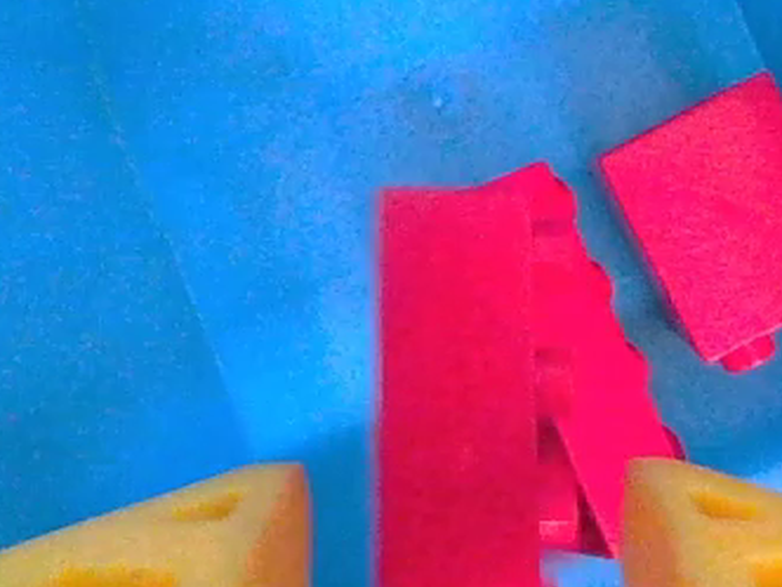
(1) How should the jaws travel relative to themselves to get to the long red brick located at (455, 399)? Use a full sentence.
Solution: From the current fingertip position, the long red brick located at (455, 399) is reached by moving 1 millimeter to the left, 16 millimeters up and 3 millimeters back.
